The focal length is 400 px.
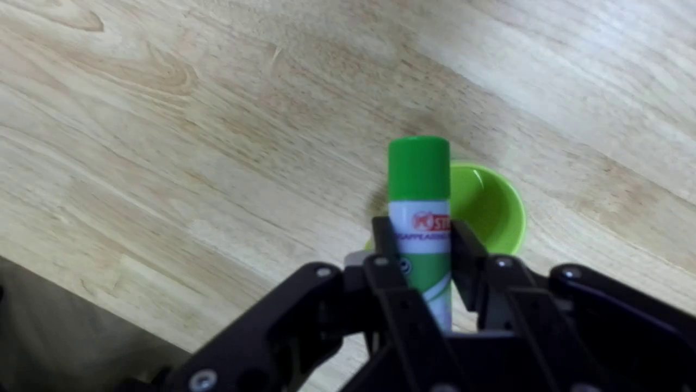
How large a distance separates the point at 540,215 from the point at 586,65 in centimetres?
12.9

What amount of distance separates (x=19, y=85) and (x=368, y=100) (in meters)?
0.33

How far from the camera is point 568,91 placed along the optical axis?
33.1cm

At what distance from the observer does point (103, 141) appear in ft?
1.24

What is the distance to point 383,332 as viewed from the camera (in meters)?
0.10

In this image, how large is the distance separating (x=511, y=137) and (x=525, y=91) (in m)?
0.04

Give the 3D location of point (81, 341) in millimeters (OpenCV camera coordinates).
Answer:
(-855, 457, 1273)

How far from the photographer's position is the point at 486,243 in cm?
29.4

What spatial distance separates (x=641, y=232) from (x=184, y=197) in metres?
0.42

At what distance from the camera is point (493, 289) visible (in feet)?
0.39

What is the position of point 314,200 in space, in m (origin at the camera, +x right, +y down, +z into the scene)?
(-0.034, 0.002, 0.373)

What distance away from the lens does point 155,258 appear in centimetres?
40.3

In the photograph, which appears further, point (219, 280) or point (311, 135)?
point (219, 280)

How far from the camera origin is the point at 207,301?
40.9 centimetres

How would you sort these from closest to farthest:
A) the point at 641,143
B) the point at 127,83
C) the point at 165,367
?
1. the point at 641,143
2. the point at 127,83
3. the point at 165,367

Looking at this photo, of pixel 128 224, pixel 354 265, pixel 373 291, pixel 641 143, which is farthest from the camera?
pixel 128 224

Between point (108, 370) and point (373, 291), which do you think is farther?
point (108, 370)

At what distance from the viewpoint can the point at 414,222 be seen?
15.4 centimetres

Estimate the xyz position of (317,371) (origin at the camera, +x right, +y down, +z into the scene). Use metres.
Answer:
(-0.034, 0.181, 0.418)

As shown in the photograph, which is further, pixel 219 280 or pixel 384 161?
pixel 219 280

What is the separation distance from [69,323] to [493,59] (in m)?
1.47

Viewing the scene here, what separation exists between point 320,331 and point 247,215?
0.28 m

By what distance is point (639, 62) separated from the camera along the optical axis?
1.054 feet
